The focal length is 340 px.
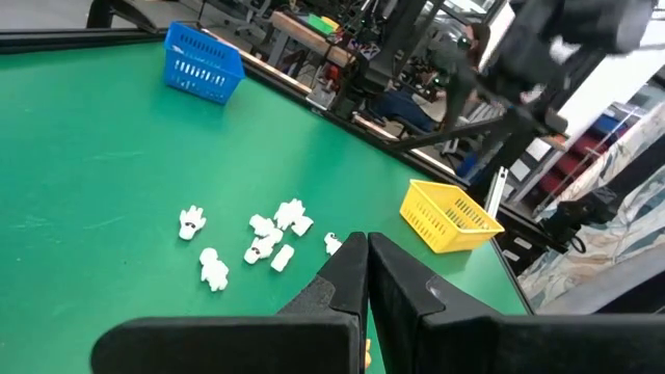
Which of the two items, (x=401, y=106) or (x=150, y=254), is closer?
(x=150, y=254)

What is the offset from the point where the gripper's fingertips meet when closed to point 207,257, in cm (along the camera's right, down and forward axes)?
(-11.4, 3.4, 16.1)

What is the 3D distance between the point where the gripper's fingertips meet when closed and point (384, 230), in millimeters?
370

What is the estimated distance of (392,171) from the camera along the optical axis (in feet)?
2.287

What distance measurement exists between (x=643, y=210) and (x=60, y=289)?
267.3 centimetres

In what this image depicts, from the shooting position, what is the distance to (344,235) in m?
0.411

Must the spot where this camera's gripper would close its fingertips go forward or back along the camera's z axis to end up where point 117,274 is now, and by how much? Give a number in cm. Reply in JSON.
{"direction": "forward", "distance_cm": 11.8}

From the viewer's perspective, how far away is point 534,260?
91.2 cm

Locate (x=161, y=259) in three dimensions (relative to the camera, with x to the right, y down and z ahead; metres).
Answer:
(-0.133, 0.052, 0.254)

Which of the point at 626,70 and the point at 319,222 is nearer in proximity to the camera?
the point at 319,222

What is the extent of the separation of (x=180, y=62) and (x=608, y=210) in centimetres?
90.5

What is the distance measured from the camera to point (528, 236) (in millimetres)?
873

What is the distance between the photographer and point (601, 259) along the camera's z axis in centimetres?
214.8

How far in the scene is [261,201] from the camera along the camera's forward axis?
38.2 cm

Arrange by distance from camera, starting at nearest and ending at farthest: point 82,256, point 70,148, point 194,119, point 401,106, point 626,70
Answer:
point 82,256 < point 70,148 < point 194,119 < point 401,106 < point 626,70

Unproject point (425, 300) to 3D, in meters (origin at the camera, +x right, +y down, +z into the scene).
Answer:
(0.017, 0.021, 0.063)

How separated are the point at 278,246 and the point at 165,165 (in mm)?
147

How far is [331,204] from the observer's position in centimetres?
45.9

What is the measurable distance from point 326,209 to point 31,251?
0.292 m

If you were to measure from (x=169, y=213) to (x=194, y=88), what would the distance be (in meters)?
0.286

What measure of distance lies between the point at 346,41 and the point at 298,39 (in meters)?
0.356

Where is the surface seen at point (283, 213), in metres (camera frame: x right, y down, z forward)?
(-0.058, 0.025, 0.373)

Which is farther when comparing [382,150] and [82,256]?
[382,150]

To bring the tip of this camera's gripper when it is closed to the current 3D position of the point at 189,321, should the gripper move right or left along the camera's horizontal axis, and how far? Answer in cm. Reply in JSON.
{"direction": "left", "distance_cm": 2.6}

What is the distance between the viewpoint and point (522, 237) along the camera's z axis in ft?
2.884

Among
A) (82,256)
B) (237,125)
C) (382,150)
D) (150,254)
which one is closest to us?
(82,256)

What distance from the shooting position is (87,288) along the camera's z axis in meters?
0.211
